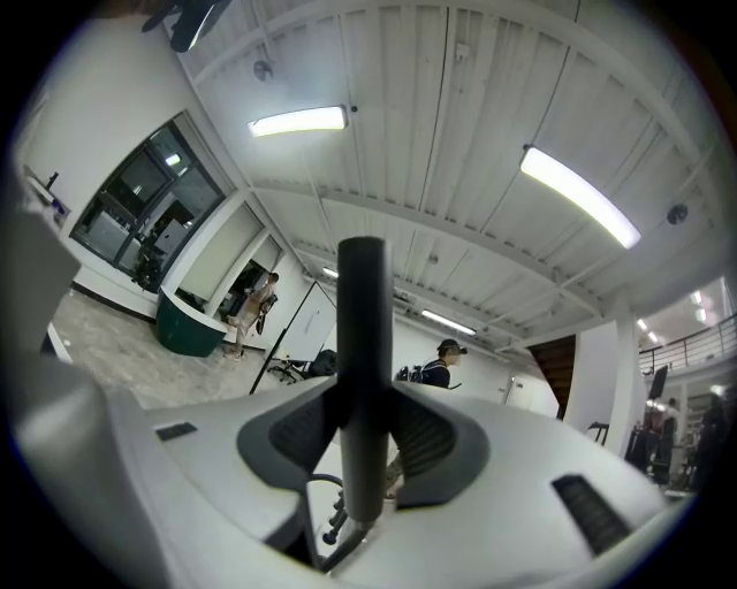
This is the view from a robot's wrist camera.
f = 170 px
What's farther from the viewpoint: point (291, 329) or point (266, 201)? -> Point (266, 201)
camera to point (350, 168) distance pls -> Approx. 179 centimetres
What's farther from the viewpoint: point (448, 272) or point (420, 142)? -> Point (448, 272)
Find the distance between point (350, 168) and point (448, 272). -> Approx. 209 centimetres
